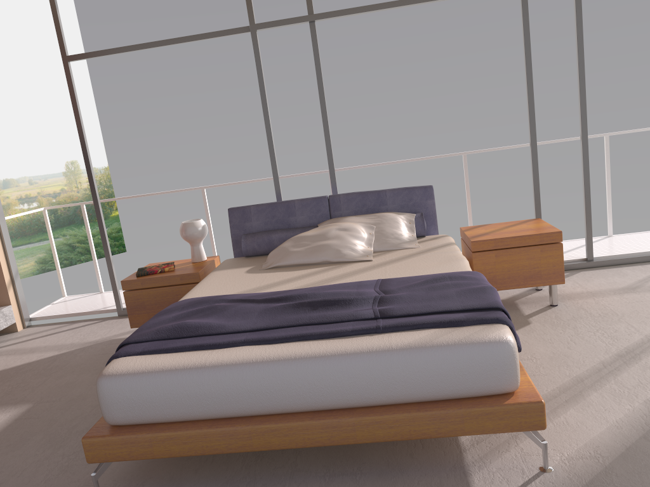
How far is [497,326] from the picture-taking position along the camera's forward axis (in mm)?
2382

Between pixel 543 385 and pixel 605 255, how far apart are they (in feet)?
7.94

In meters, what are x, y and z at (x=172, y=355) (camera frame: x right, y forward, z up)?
(-0.69, 2.56, -0.51)

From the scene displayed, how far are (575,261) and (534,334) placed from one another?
160 cm

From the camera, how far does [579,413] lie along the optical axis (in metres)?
2.67

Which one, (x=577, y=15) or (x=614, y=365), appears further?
(x=577, y=15)

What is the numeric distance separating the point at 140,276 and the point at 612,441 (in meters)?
3.35

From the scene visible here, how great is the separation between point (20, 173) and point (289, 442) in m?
21.8

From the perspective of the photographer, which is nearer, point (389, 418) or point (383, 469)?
point (389, 418)

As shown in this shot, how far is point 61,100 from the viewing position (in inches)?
854

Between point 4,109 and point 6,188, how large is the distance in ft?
9.29

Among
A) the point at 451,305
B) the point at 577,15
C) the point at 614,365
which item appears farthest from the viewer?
the point at 577,15

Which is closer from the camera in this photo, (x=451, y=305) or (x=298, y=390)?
(x=298, y=390)

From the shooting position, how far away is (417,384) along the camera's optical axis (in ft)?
7.54

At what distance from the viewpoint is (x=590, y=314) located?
3859 mm

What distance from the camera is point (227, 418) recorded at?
2445 millimetres

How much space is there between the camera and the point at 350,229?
4081mm

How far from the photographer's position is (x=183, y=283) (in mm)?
4270

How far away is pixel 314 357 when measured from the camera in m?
2.34

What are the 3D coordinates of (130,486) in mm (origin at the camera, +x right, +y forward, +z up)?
(-894, 2588, -1116)

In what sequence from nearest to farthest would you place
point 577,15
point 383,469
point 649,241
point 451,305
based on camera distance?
point 383,469 < point 451,305 < point 577,15 < point 649,241

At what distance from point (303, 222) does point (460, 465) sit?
255cm

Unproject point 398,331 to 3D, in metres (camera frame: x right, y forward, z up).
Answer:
(0.32, 2.46, -0.39)
